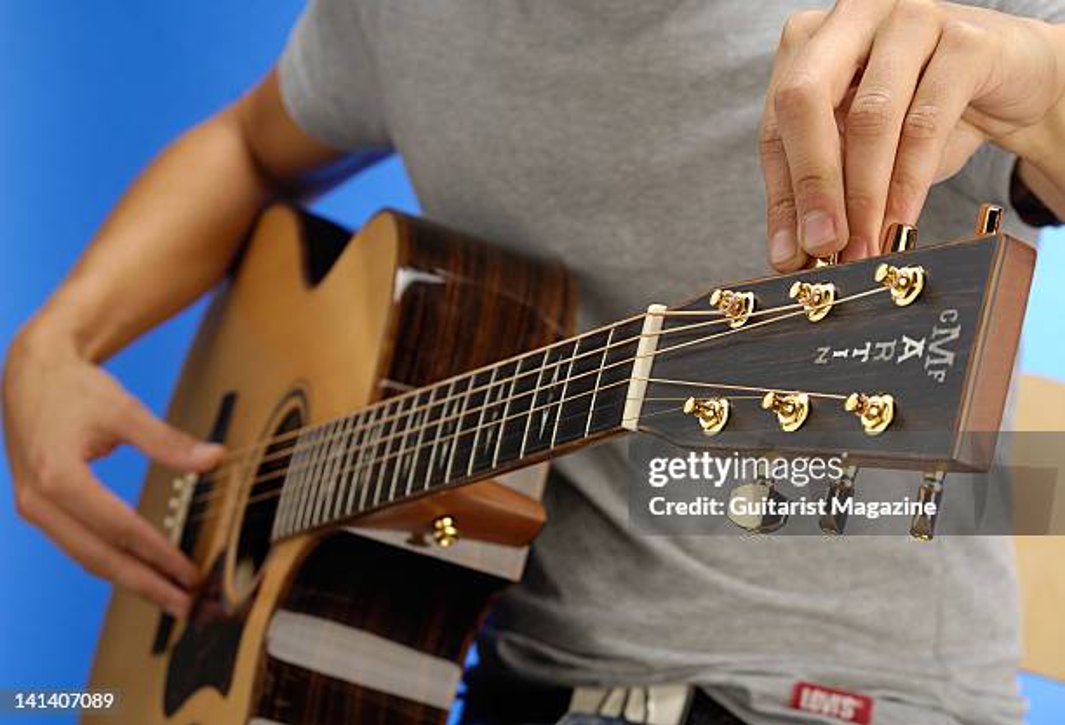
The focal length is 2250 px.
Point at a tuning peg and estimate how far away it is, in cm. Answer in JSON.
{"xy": [837, 501], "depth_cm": 89.4}
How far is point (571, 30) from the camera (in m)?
1.339
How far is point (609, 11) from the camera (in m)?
1.310
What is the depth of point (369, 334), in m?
1.325
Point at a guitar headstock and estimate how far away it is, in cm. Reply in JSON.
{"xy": [850, 359], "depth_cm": 89.4}
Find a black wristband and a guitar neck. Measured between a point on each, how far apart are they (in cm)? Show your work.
Black wristband: pixel (1029, 202), depth ≈ 116.4 cm
Guitar neck: pixel (467, 426), depth ≈ 113.1 cm
Difference across the image ≈ 31.1 cm
Depth difference = 116.4 - 113.1 = 3.3 cm
Distance = √(difference across the image² + depth difference²) = √(31.1² + 3.3²) = 31.3 cm
